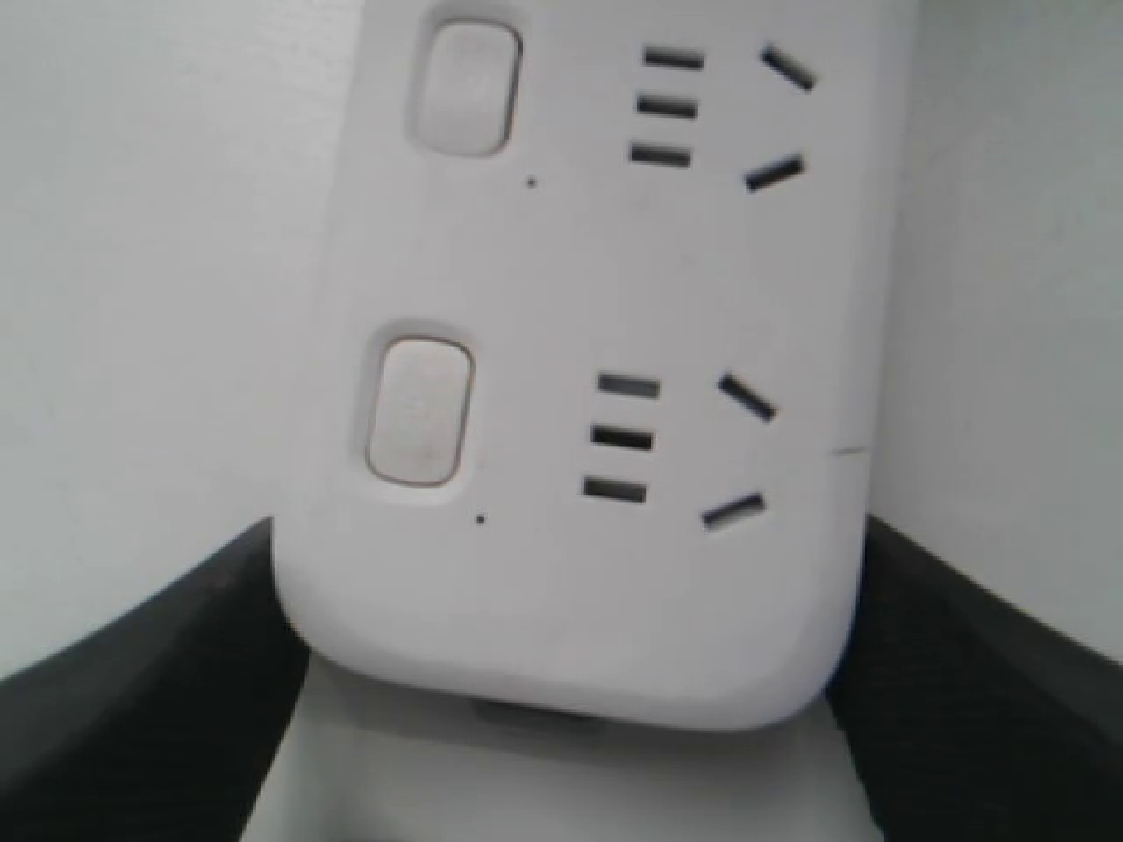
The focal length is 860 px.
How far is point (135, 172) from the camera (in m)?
0.14
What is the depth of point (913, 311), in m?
0.13
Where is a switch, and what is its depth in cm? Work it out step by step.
Location: (465, 92)
Opposite edges: (423, 81), (514, 95)
Size in pixels = √((514 - 423)² + (95 - 81)²) = 92 px
True size ≈ 1.1 cm
Distance from the camera = focal length × true size / size in pixels = 860 × 1.1 / 92 = 10.3 cm
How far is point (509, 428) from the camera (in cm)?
9.9
